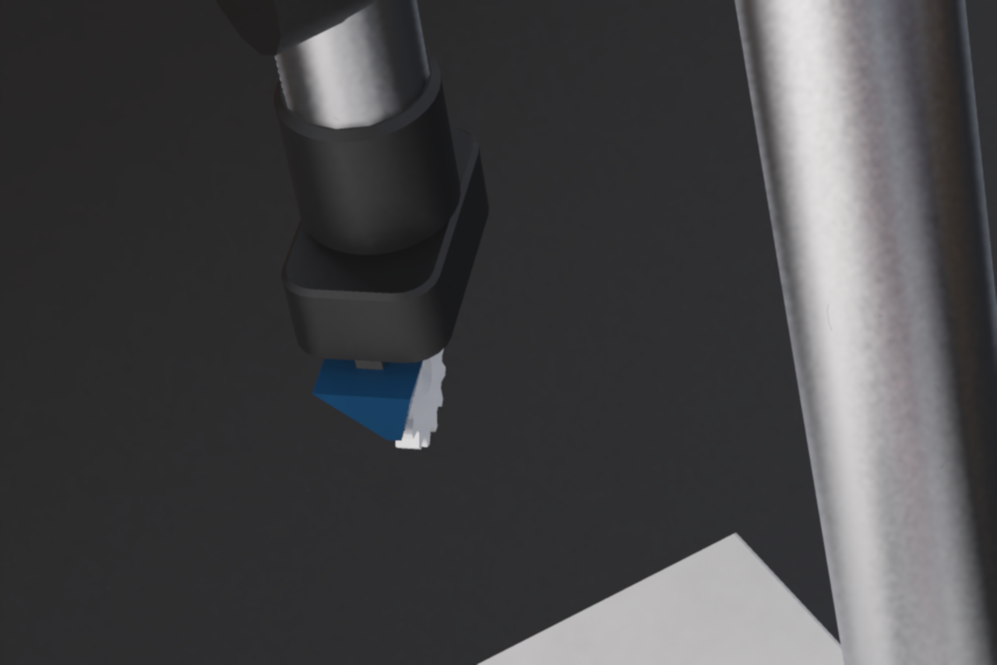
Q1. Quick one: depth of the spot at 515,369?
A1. Approx. 253 cm.

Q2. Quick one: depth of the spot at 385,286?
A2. Approx. 98 cm.

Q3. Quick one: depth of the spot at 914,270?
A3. Approx. 65 cm.

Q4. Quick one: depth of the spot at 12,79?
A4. Approx. 308 cm.

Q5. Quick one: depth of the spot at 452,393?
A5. Approx. 252 cm.

